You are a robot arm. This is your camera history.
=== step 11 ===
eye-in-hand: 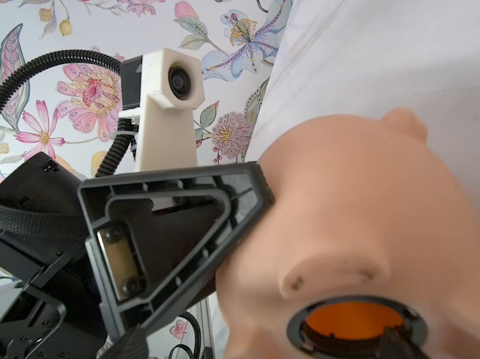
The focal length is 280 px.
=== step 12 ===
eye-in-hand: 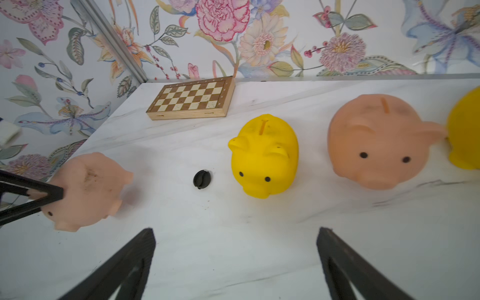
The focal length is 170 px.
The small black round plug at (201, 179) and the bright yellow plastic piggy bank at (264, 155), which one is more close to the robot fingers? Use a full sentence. Of the two candidates, the small black round plug at (201, 179) and the bright yellow plastic piggy bank at (264, 155), the one nearest the TCP is the bright yellow plastic piggy bank.
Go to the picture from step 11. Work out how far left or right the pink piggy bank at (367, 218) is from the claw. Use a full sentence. Compared with the fingertips, the pink piggy bank at (367, 218) sits off to the side by 2.9 cm right.
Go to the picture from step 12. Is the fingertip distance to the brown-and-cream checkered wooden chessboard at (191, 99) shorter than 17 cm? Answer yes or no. no
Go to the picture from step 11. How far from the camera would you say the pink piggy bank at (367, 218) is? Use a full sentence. The distance from the camera to the pink piggy bank at (367, 218) is 7.6 cm.
